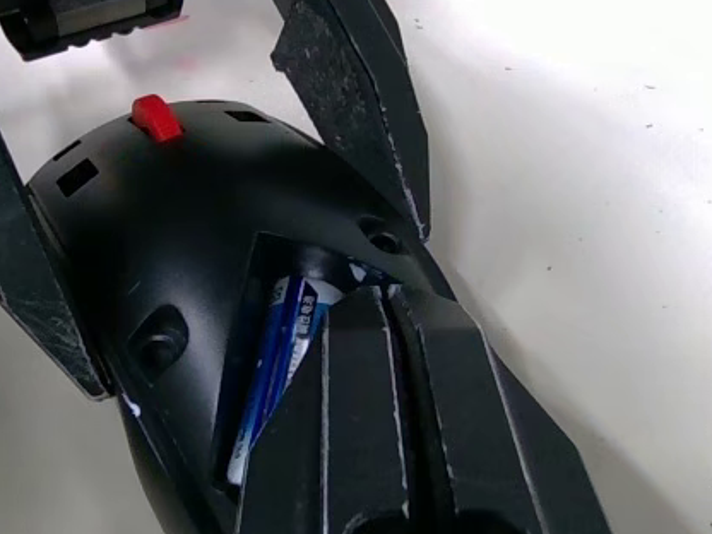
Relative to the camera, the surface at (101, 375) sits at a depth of 9.6 centimeters.
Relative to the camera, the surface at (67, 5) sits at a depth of 12.9 centimeters.
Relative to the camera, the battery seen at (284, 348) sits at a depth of 9.6 centimeters.
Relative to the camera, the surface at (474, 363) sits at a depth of 7.5 centimeters.
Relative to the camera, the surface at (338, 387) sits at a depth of 6.8 centimeters.
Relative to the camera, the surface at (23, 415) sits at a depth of 10.8 centimeters.
